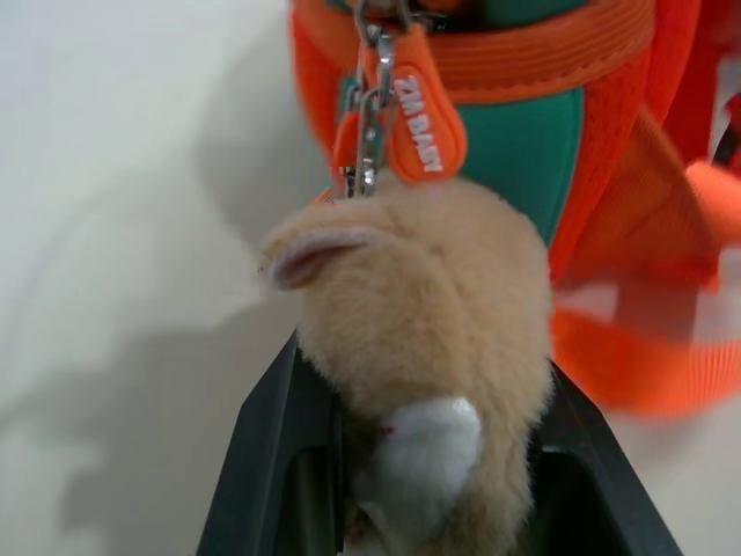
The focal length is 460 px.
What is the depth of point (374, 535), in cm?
6.5
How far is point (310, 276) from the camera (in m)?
0.068
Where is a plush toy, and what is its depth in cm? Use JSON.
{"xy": [430, 358], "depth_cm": 5.8}
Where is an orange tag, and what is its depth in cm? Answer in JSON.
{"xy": [422, 123], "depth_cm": 7.2}
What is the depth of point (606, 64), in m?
0.083
